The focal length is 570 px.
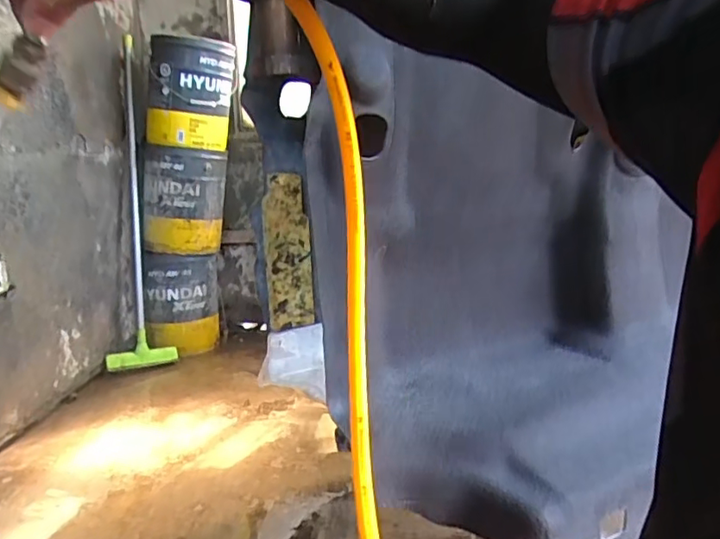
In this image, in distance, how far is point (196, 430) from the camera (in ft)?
4.994

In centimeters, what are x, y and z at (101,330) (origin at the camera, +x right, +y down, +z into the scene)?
(-84.6, 19.9, 188.5)

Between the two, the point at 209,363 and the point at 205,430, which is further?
the point at 209,363

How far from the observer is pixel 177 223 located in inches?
80.49

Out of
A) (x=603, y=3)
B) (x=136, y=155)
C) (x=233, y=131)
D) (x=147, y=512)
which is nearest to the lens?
(x=603, y=3)

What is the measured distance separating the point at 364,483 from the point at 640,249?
2.720 feet

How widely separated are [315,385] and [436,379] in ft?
0.875

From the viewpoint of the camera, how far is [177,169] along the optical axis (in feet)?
6.562

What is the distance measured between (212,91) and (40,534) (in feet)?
4.661

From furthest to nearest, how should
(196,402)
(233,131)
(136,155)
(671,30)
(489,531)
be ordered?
(233,131)
(136,155)
(196,402)
(489,531)
(671,30)

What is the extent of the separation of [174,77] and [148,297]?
784 mm

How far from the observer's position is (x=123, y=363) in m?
1.962

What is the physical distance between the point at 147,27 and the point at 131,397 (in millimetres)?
1281

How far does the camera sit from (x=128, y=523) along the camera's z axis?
1.151 metres

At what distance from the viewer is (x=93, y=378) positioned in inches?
72.60

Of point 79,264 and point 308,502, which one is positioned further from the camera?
point 79,264

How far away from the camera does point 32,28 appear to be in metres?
0.334

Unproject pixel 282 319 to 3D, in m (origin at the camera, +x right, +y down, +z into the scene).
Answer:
(-0.134, 0.086, 0.996)

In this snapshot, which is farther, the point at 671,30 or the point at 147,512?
the point at 147,512

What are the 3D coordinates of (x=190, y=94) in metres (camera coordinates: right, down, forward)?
(-0.589, -0.609, 1.959)

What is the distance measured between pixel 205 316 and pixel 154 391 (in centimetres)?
38.1

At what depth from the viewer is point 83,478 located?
132.2 centimetres

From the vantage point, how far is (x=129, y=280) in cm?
205.8
